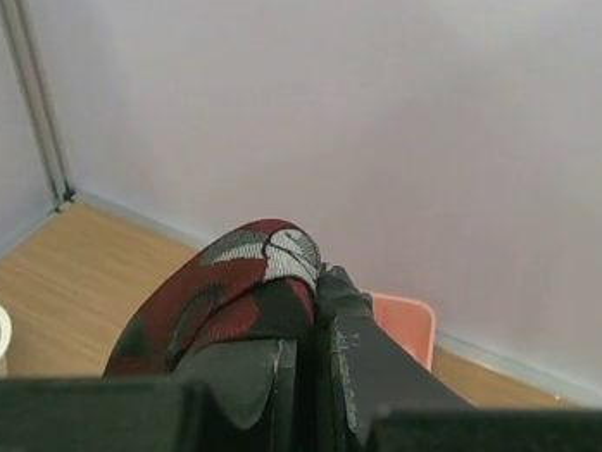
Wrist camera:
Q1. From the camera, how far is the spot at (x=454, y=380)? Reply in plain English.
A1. Its depth is about 82 mm.

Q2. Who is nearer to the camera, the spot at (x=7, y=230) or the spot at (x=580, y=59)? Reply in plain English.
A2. It looks like the spot at (x=580, y=59) is nearer.

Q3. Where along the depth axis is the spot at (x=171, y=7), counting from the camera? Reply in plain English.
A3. Looks like 800 mm.

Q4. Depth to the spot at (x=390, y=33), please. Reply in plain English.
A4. About 678 mm.

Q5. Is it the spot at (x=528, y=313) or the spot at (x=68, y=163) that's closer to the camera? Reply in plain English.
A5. The spot at (x=528, y=313) is nearer.

